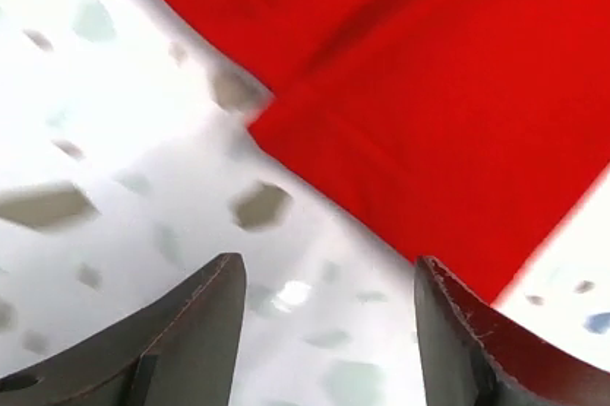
Query: How far should the end effector advance along its axis to be level with the red cloth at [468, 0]? Measure in centimetres.
Result: 9.1 cm
Query: Where does the red cloth sit, left or right, with respect to the gripper?
Result: right
